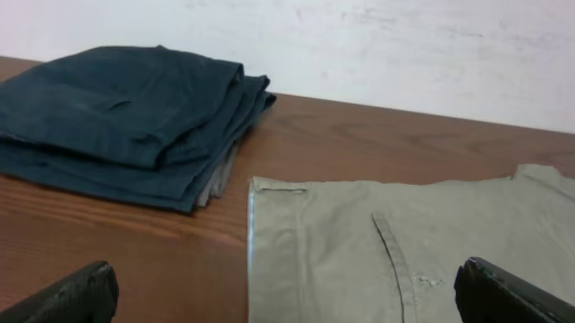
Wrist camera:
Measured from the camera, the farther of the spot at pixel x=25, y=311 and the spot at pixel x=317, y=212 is the spot at pixel x=317, y=212.
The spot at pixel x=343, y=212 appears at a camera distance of 35 centimetres.
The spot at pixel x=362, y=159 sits 46 centimetres from the camera.
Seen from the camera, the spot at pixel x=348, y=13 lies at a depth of 53 centimetres.
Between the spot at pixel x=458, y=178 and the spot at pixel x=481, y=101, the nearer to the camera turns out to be the spot at pixel x=458, y=178.
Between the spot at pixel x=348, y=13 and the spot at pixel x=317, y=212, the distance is 33 centimetres.
